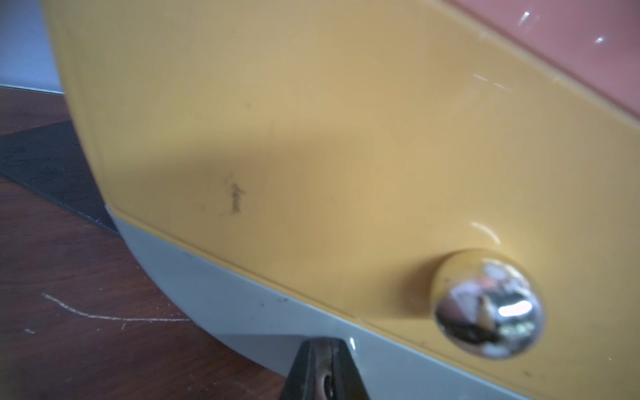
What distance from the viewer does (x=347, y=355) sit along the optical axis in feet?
0.27

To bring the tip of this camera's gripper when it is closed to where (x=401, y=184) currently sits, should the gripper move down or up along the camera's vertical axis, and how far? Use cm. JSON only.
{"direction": "up", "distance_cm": 5.7}

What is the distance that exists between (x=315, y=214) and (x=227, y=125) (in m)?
0.03

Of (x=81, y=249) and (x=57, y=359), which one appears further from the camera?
(x=81, y=249)

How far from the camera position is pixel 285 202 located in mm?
63

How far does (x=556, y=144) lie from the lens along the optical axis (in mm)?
50

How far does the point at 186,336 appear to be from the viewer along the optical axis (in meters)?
0.14

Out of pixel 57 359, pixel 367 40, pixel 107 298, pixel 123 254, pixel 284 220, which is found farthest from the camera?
pixel 123 254

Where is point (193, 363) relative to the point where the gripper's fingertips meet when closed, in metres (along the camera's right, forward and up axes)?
(-0.076, 0.039, -0.034)

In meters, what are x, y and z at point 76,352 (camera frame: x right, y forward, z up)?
(-0.131, 0.120, -0.069)

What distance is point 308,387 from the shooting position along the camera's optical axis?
0.07 m

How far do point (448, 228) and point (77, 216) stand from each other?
9.38 inches

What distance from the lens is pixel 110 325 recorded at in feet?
0.43

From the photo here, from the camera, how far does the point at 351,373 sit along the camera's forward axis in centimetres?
7.1

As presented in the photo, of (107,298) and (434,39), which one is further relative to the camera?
(107,298)

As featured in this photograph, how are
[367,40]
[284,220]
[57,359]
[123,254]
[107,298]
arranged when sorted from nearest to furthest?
[367,40]
[284,220]
[57,359]
[107,298]
[123,254]

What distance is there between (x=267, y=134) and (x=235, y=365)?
0.14 m

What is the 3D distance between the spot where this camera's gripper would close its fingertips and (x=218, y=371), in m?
0.08

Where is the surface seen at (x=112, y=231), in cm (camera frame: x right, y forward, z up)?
(-15.4, 16.6, -1.2)

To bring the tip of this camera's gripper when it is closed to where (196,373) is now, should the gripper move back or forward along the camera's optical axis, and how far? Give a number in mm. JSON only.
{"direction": "forward", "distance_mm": 36}

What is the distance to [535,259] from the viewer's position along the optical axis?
0.06 meters

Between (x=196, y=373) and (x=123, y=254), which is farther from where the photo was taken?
(x=123, y=254)

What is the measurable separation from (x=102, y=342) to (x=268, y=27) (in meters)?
0.17

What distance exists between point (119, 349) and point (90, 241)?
7.8 cm

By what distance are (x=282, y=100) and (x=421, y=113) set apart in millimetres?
31

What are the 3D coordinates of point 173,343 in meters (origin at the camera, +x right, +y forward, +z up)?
(-0.090, 0.137, -0.074)

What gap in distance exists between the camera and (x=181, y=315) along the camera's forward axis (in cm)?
14.8
